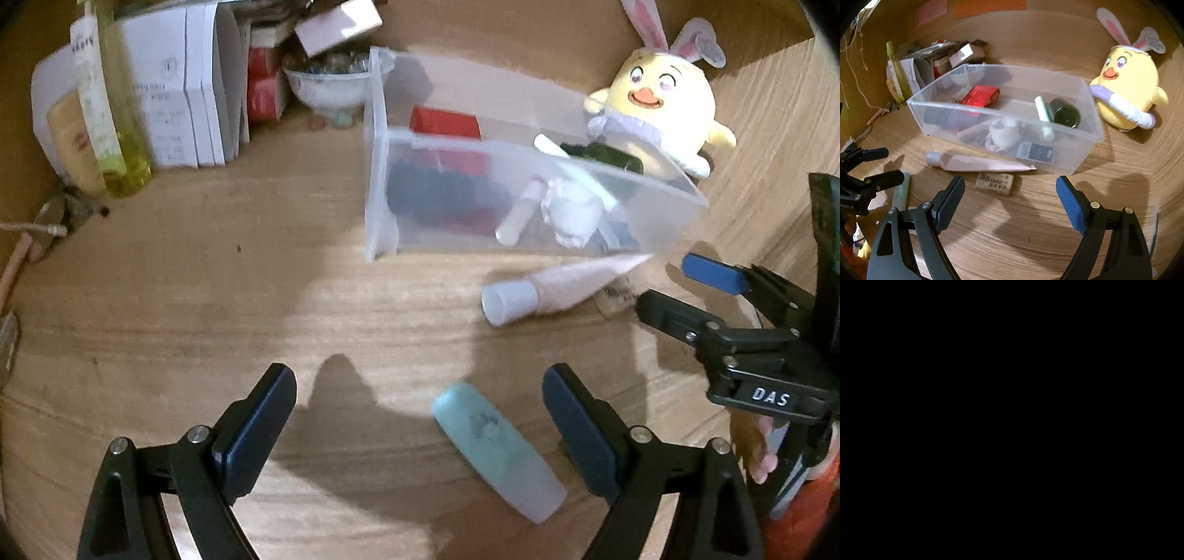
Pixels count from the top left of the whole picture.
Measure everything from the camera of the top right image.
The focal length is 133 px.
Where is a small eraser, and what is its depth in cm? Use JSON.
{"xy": [995, 183], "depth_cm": 14.5}
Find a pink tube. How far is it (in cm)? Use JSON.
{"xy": [977, 162], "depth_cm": 16.0}
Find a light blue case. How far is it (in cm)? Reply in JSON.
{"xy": [901, 191], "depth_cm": 12.5}
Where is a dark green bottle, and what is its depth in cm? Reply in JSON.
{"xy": [1065, 113], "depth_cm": 16.7}
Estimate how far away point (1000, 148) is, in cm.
16.7
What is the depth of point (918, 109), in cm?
16.0
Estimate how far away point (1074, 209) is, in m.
0.073
